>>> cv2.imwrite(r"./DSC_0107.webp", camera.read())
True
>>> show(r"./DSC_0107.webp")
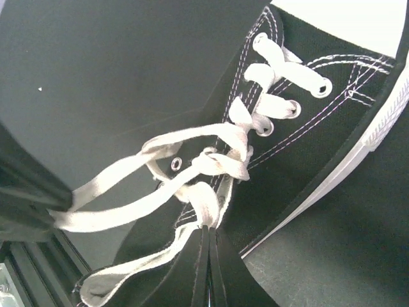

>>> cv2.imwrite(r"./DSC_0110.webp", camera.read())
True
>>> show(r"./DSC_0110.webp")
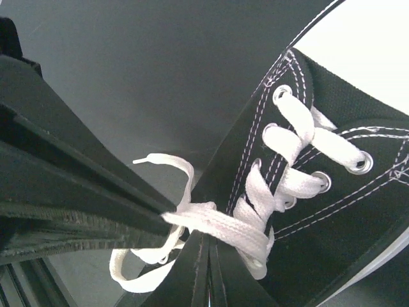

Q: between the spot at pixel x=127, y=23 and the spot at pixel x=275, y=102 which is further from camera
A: the spot at pixel x=127, y=23
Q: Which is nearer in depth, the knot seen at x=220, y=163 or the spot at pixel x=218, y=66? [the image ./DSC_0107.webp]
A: the knot seen at x=220, y=163
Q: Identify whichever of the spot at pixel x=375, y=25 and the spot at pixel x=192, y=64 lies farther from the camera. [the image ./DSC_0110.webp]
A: the spot at pixel x=192, y=64
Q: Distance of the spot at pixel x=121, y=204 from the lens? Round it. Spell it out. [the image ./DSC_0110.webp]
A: three inches
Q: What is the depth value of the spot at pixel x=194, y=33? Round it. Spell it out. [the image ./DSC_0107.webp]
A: eight inches
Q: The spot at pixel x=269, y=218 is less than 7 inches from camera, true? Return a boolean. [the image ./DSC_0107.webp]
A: true
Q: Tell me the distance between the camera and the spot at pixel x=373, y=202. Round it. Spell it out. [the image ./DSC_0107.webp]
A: five inches
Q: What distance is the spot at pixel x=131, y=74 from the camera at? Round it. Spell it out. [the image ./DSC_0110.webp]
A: nine inches
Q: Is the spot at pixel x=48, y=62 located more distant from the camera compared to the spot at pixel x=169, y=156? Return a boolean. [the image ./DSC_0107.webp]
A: true
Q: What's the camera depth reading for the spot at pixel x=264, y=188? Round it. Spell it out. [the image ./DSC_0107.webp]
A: five inches
